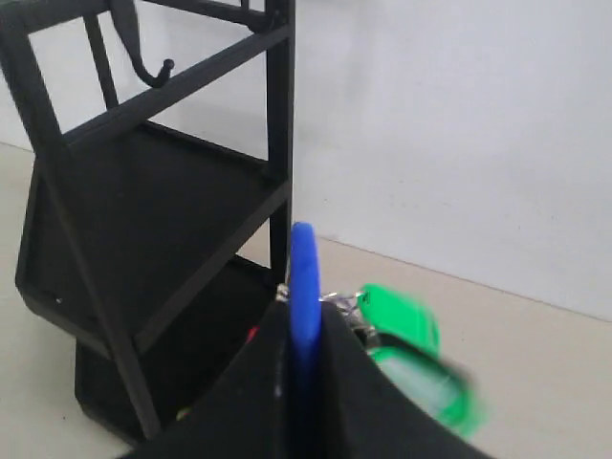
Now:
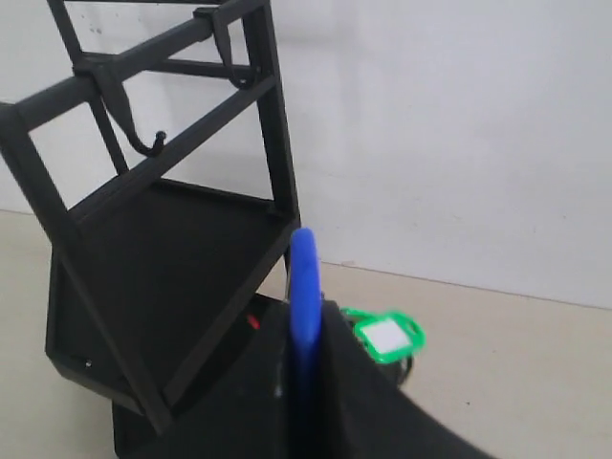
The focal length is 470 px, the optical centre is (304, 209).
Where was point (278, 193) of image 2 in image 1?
[273, 154]
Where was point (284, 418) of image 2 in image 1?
on the gripper
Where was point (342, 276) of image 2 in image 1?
[323, 249]
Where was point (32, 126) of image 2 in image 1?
[33, 29]
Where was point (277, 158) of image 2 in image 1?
[279, 116]
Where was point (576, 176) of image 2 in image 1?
[572, 178]
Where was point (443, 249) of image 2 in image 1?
[427, 234]
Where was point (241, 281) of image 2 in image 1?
[224, 239]
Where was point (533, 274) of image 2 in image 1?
[511, 270]
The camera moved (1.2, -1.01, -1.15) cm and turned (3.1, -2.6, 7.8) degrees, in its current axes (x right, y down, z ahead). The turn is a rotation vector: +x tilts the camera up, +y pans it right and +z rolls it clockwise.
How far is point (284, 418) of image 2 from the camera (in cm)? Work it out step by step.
Same point in image 1: it moves with the camera, so can't triangulate
Estimated depth: about 7.0 cm
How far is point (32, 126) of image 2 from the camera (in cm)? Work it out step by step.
Same point in image 1: (33, 29)
Lens distortion: small
Corrected for the turn = (33, 29) rotated by (-3.1, 2.6, -7.8) degrees = (46, 97)
Parallax in y = 97 - 126 = -29 px
Pixels from centre = 97 - 209 = -112 px
Depth = (focal length * move down - pixels from centre * move ahead) / parallax = (470 * (-1.01) - (-112) * (-1.15)) / (-29) = (-474.7 - 128.8) / (-29) = -603.5 / (-29) = 20.8 cm
